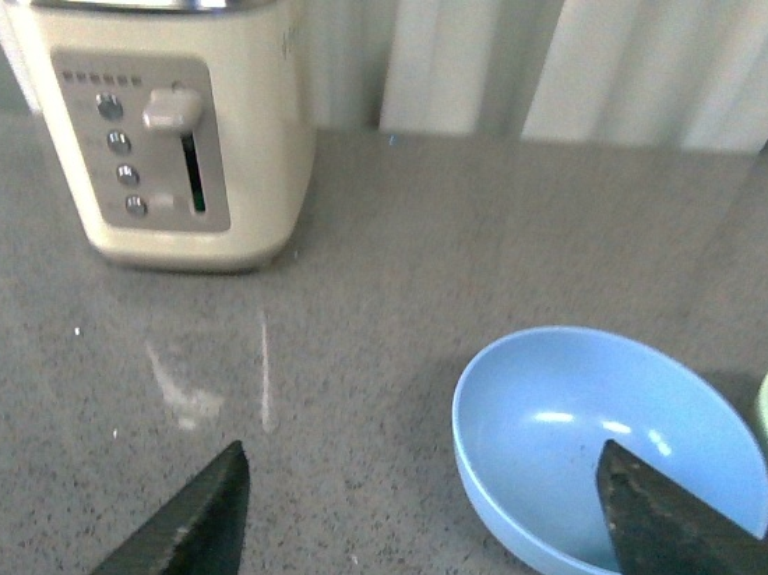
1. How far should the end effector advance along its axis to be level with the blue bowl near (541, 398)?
16.8 centimeters
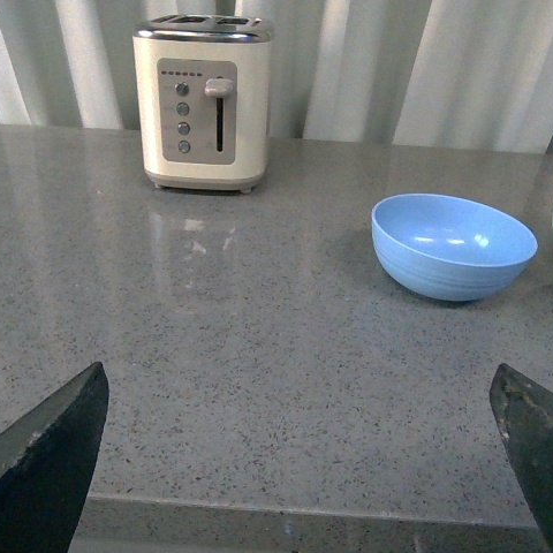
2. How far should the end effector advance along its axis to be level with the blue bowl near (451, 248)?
31.7 centimeters
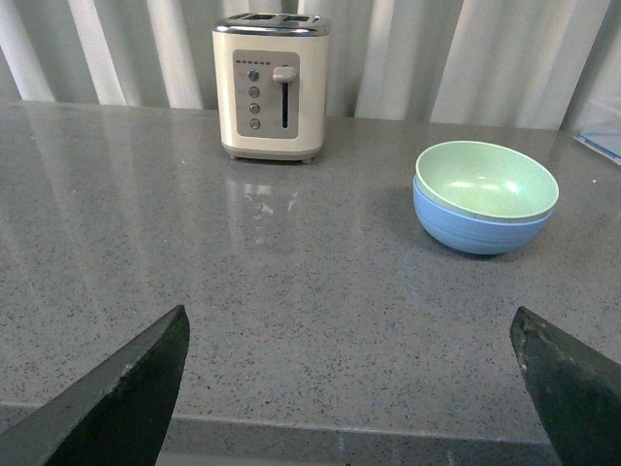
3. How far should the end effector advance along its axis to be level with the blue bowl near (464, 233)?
23.1 centimeters
